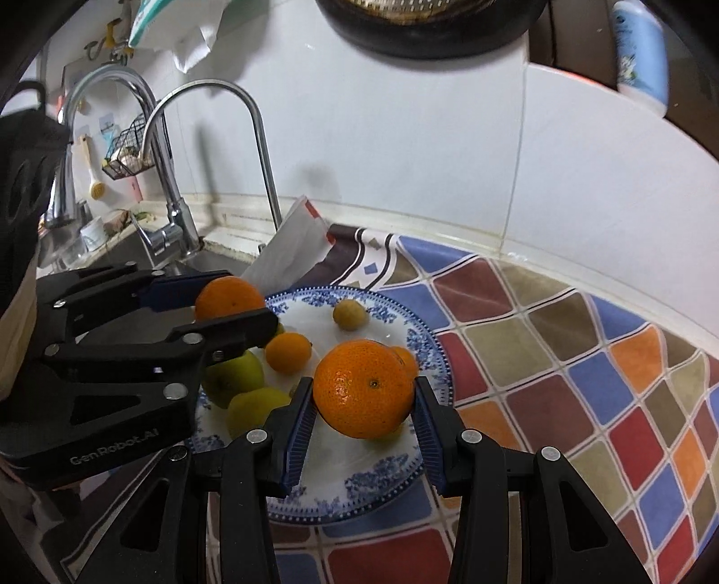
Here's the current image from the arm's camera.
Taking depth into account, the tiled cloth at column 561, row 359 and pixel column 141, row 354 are 302 millimetres apart.
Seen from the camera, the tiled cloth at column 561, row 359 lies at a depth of 212 millimetres.
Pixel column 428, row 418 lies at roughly 91 millimetres from the camera.
